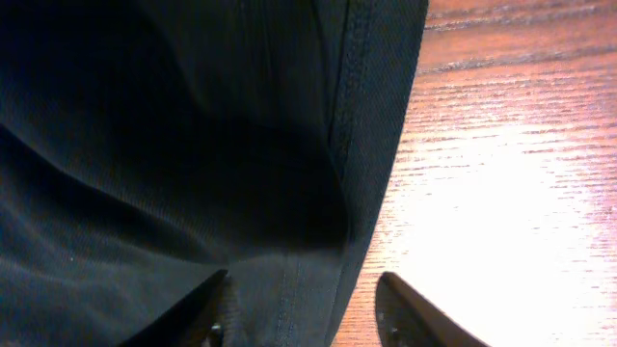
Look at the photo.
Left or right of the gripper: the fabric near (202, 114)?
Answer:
left
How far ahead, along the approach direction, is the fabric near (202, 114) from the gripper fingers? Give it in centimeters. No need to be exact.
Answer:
approx. 2 centimeters
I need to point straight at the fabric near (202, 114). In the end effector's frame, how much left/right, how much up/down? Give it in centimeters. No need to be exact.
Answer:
left: 3 centimeters / up: 5 centimeters
